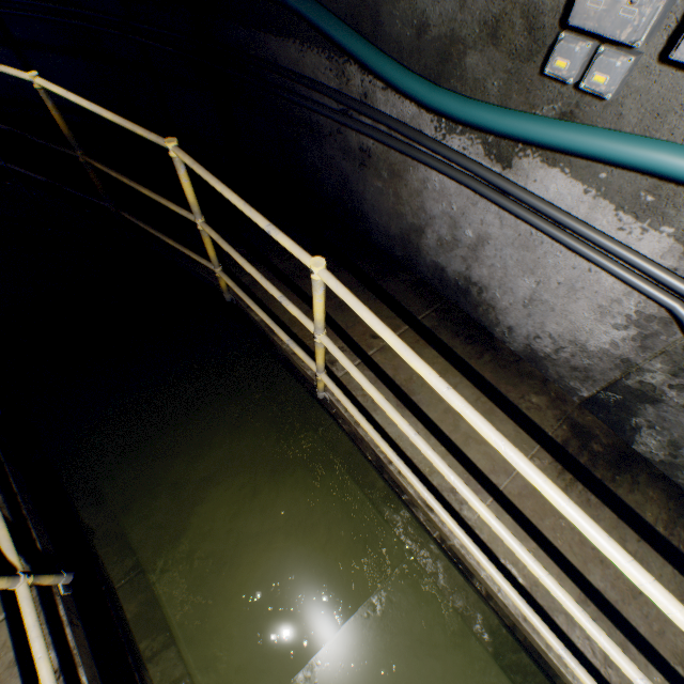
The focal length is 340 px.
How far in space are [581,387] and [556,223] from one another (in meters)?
1.19

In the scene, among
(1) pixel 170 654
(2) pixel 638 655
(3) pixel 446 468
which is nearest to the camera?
(3) pixel 446 468

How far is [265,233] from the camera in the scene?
3.35m

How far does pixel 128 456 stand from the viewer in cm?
312

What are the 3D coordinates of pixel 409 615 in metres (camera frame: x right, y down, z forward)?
(0.51, 2.07, 2.59)

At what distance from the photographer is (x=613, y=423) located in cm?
236

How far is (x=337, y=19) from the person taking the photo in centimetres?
210

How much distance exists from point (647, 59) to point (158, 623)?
161 inches

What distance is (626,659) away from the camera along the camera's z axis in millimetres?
1181

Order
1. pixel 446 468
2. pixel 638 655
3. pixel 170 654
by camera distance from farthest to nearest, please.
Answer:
1. pixel 170 654
2. pixel 638 655
3. pixel 446 468

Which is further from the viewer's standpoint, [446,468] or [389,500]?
[389,500]

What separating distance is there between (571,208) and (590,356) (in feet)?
3.20

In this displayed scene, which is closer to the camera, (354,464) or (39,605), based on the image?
(39,605)

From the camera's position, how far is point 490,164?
2057mm

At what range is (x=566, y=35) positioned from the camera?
1412 millimetres

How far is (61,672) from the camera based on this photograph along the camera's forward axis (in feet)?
5.36

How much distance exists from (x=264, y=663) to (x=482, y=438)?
2.20 meters

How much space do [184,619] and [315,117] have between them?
4.03 m

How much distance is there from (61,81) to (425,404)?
5388 mm

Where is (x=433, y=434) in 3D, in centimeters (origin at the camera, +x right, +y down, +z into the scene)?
(62, 63, 234)

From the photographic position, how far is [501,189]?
1988 millimetres

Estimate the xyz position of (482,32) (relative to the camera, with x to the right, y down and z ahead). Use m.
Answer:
(0.70, -1.53, 1.69)

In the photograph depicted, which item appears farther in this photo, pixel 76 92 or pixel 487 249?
pixel 76 92
